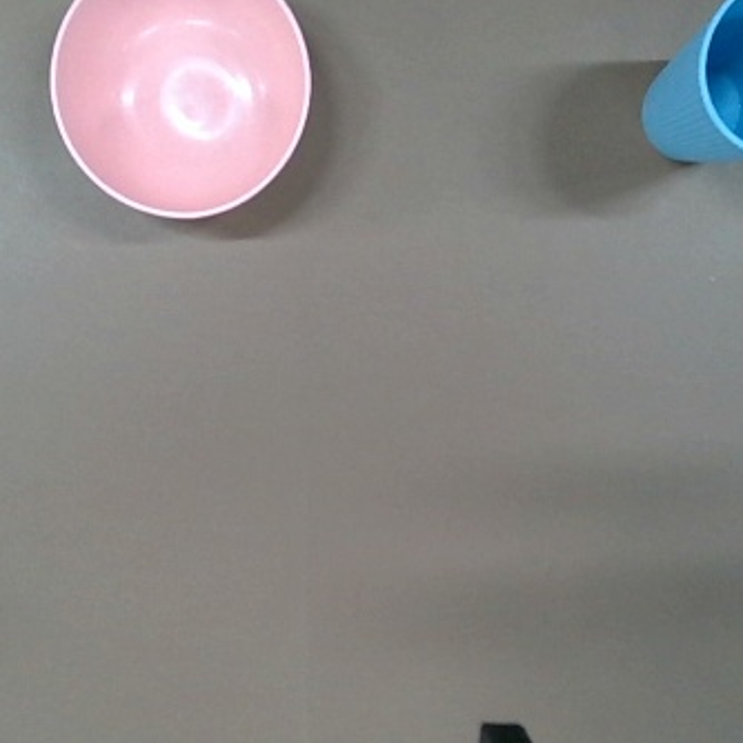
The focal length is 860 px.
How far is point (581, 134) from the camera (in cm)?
49.3
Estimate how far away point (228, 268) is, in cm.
51.1
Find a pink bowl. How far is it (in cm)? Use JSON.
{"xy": [179, 52], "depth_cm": 47.5}
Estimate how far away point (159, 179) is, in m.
0.48
